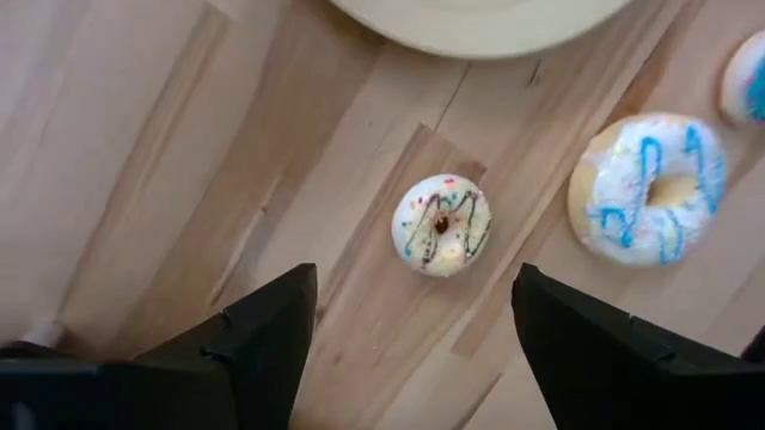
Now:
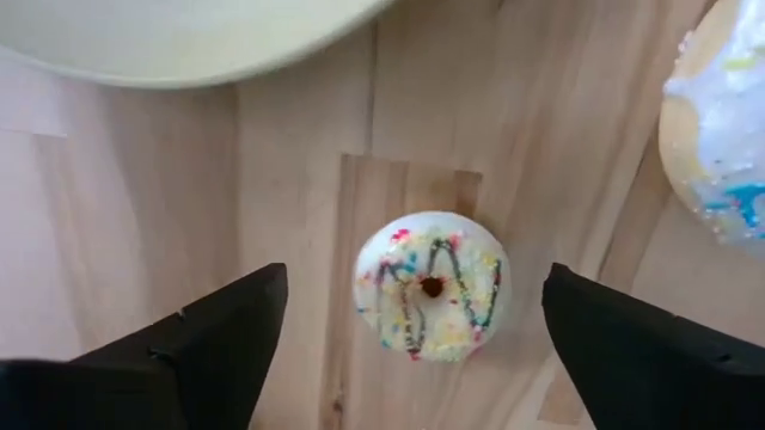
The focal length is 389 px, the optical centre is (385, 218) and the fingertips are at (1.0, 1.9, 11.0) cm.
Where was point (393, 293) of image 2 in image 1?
[432, 217]
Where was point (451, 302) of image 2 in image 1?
[456, 235]
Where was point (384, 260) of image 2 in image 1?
[435, 193]
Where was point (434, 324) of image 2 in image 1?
[442, 247]
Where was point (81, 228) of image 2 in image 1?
[196, 93]
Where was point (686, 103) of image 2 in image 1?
[592, 164]
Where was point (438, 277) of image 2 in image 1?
[457, 216]
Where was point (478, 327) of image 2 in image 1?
[469, 254]
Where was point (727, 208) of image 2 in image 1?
[596, 217]
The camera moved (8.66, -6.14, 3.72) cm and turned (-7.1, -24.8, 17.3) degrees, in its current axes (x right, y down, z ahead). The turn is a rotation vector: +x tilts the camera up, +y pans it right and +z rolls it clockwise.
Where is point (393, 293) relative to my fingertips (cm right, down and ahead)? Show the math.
In image 1: (432, 217)
Lens distortion: small
Without the rotation = (432, 217) rotated by (7.1, 24.8, -17.3) degrees = (613, 119)
Parallax in x = 613 − 393 = 220 px
Pixels from centre = 613 − 385 = 228 px
Depth = (focal length × move right − pixels from centre × move ahead) / parallax = (389 × 8.66 − 228 × 3.72) / 220 = (3368.74 − 848.16) / 220 = 2520.58 / 220 = 11.5 cm
Right of the camera = (x − centre x) × depth / focal length = (393 − 385) × 11.5 / 389 = 0.2 cm
Down from the camera = (y − centre y) × depth / focal length = (293 − 218) × 11.5 / 389 = 2.2 cm
From the fingertips = (right, down, depth) − fingertips = (0.2, 2.2, 11.5) − (1.0, 1.9, 11.0) = (-0.8, 0.3, 0.5) cm
Would closing now pinch that exact spot? yes
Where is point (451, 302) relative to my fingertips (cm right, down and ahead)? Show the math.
In image 1: (456, 235)
Lens distortion: small
Without the rotation = (456, 235) rotated by (7.1, 24.8, -17.3) degrees = (651, 129)
Parallax in x = 651 − 451 = 200 px
Pixels from centre = 651 − 385 = 266 px
Depth = (focal length × move right − pixels from centre × move ahead) / parallax = (389 × 8.66 − 266 × 3.72) / 200 = (3368.74 − 989.52) / 200 = 2379.22 / 200 = 11.9 cm
Right of the camera = (x − centre x) × depth / focal length = (451 − 385) × 11.9 / 389 = 2.0 cm
Down from the camera = (y − centre y) × depth / focal length = (302 − 218) × 11.9 / 389 = 2.6 cm
From the fingertips = (right, down, depth) − fingertips = (2.0, 2.6, 11.9) − (1.0, 1.9, 11.0) = (1.0, 0.7, 0.9) cm
Would closing now pinch that exact spot? maybe
